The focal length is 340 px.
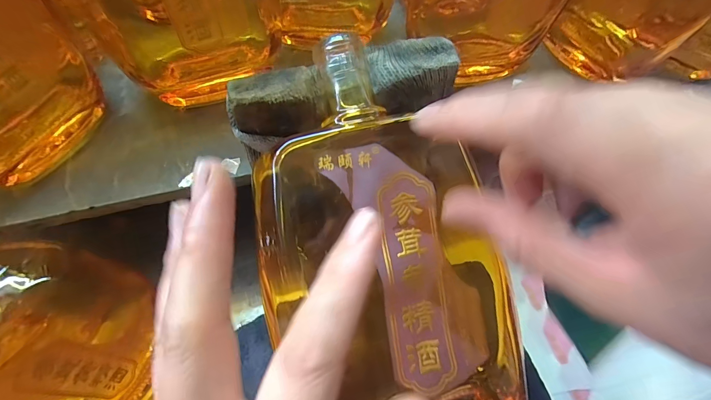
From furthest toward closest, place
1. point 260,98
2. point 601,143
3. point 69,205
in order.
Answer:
point 69,205, point 260,98, point 601,143

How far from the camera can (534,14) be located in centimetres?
22.9

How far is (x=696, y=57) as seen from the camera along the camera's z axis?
28.2cm

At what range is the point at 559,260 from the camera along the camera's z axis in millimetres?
112

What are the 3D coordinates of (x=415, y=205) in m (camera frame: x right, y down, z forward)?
(0.026, 0.002, 0.149)

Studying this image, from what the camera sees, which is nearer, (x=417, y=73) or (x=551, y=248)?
(x=551, y=248)

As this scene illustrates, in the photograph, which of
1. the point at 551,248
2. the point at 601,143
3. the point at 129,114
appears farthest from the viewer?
the point at 129,114

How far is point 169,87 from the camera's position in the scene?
0.787ft

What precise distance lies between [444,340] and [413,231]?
0.048 m

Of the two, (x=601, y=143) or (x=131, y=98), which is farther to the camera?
(x=131, y=98)

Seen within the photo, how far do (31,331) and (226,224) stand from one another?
0.496 ft

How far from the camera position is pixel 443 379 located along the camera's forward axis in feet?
0.465

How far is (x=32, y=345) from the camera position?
171 millimetres

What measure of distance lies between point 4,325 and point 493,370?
9.14 inches

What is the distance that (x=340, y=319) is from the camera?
9.5 cm

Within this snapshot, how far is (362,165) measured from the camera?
0.477ft

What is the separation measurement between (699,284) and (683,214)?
0.077ft

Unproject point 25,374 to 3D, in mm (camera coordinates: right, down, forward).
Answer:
(-164, 87, 170)

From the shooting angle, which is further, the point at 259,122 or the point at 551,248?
the point at 259,122

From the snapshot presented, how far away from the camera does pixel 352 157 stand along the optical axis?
0.145 meters

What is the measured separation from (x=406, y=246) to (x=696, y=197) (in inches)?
3.59

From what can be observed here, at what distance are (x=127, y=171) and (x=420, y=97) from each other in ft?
0.642

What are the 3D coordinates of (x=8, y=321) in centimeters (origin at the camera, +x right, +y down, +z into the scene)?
(-16.5, 5.8, 16.2)
